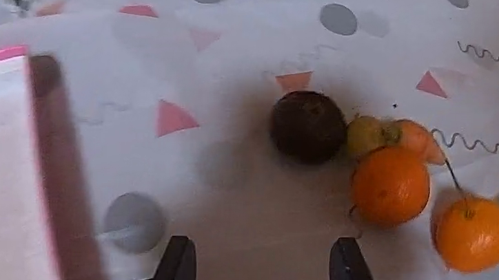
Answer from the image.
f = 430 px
With sorted(objs, key=lambda o: o.x), would the small yellow fruit located at (365, 129) appear before or after a detection at the image's centre column?
A) before
B) after
B
If I flick the orange located at (392, 185) sideways toward whichever left-or-right border of the image is farthest, does it go left or right?
A) left
B) right
A
In a Ken Burns effect going from the dark round fruit located at (307, 129) to the orange located at (392, 185), does the view drift left or right?
A) right
B) left
A
Would the small yellow fruit located at (365, 129) be on the right or left hand side of a person looking over the camera's shoulder?
A) right
B) left
A
